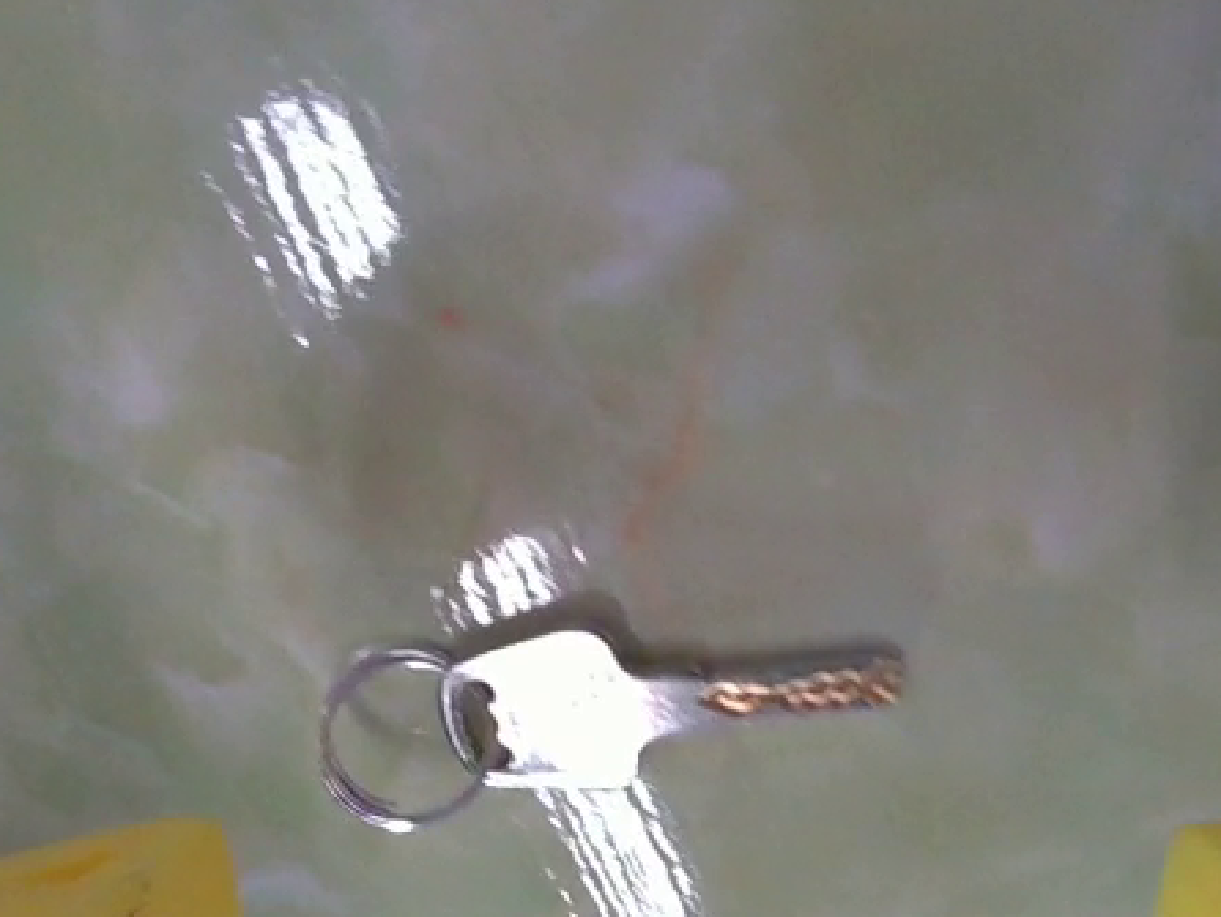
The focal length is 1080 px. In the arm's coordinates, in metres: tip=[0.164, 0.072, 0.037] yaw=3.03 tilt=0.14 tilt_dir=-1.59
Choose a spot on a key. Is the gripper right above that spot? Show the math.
Key: pixel (546, 713)
Going straight down, the gripper lands at: (699, 639)
Error right in the picture ≈ -0.018 m
Error up in the picture ≈ -0.011 m
Picture right, in the arm's axes = (cos(yaw), sin(yaw)) = (cos(3.03), sin(3.03)) = (-0.994, 0.111)
Picture up, in the arm's axes = (-sin(yaw), cos(yaw)) = (-0.111, -0.994)
Move = error right × picture right + error up × picture up = -0.018 × (-0.994, 0.111) + (-0.011) × (-0.111, -0.994) = (0.019, 0.009) m
New position = tip + move = (0.164, 0.072) + (0.019, 0.009) = (0.183, 0.081) m
Length of the move = √(0.019² + 0.009²) = 0.021 m
Lined up (within 0.02 m)? 0.021 ≥ 0.02, so no
